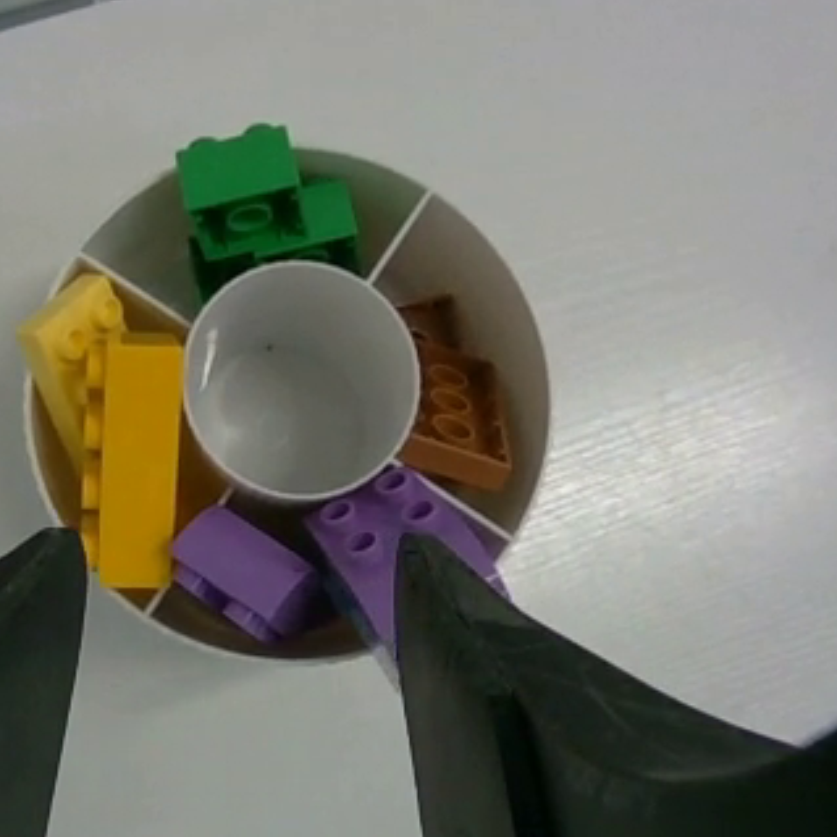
**Is the long yellow plastic brick located at (x=142, y=360) more than 3.5 centimetres in width? (yes/no)**
No.

**Holding the camera still, in which sideways direction must the yellow lego located at (x=85, y=313) be moved to be centred in the image?**
Right.

